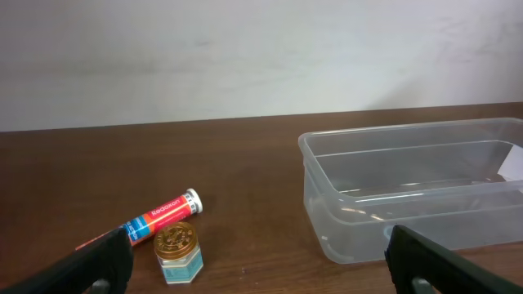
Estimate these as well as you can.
- TCP approach offset of the orange tube at pixel column 159, row 216: 0.174 metres
- the small gold-lidded jar at pixel column 178, row 252 distance along gripper axis: 0.104 metres
- end effector centering move for the small gold-lidded jar at pixel column 178, row 252: 0.076 metres left; 0.121 metres down
- L/R of the orange tube at pixel column 159, row 216 w.r.t. gripper: Left
